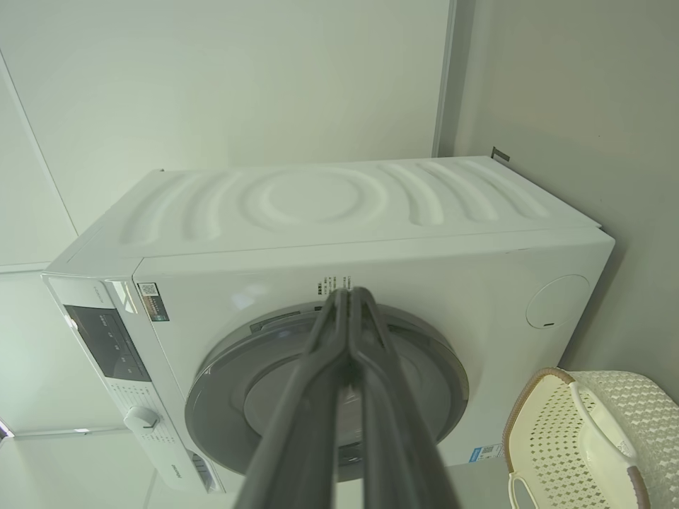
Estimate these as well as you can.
measured depth of pixel column 209, row 141 - 35.1 inches
distance to pixel column 136, row 128 minus distance to pixel column 659, row 461 - 20.8 inches
pixel column 79, row 60 distance from lens - 30.1 inches
depth at pixel column 340, row 148 - 35.8 inches
depth to pixel column 91, row 311 - 15.8 inches
sensor-to-pixel column 637, row 101 distance - 15.2 inches
